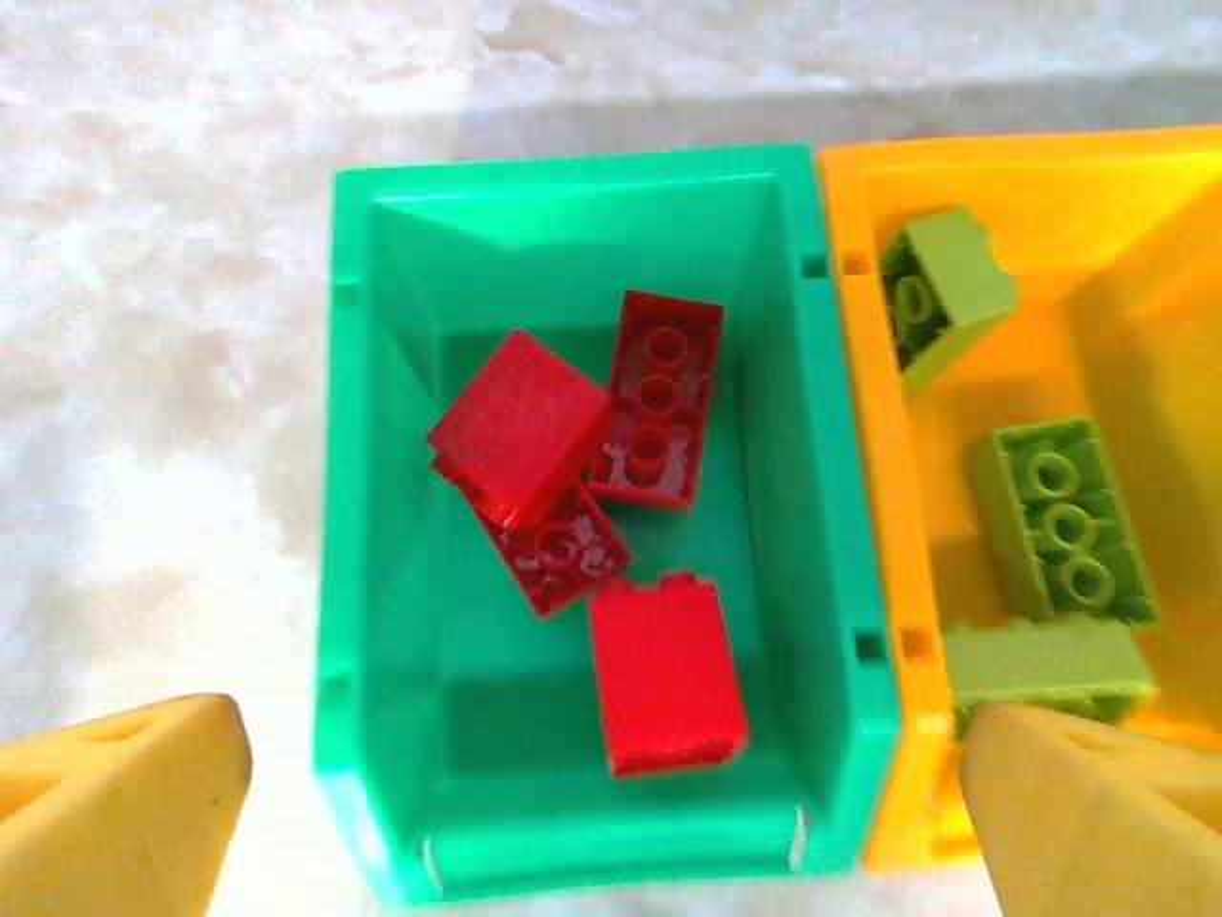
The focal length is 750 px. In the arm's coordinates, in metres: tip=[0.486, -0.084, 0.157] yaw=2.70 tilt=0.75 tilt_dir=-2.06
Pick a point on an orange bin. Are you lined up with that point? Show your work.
Orange bin: pixel (1104, 220)
Where the gripper would land, going straight down: (580, 709)
Error right in the picture ≈ 0.146 m
Error up in the picture ≈ 0.135 m
Picture right, in the arm's axes = (cos(yaw), sin(yaw)) = (cos(2.70), sin(2.70)) = (-0.904, 0.427)
Picture up, in the arm's axes = (-sin(yaw), cos(yaw)) = (-0.427, -0.904)
Move = error right × picture right + error up × picture up = 0.146 × (-0.904, 0.427) + 0.135 × (-0.427, -0.904) = (-0.190, -0.060) m
Goal = tip + move = (0.486, -0.084) + (-0.190, -0.060) = (0.296, -0.144) m
Length of the move = √((-0.190)² + (-0.060)²) = 0.199 m
Lined up (within 0.02 m)? 0.199 ≥ 0.02, so no
